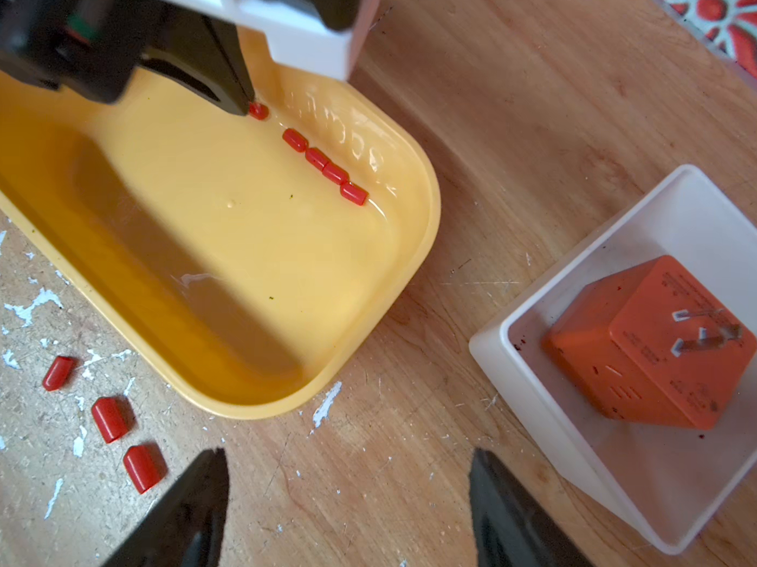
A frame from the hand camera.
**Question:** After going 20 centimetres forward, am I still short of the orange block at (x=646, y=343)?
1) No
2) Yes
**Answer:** 1

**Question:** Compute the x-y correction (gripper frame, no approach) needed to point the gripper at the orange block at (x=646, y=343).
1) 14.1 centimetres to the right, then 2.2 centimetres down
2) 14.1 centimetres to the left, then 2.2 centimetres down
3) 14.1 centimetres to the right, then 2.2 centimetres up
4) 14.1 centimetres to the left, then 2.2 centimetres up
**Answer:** 1

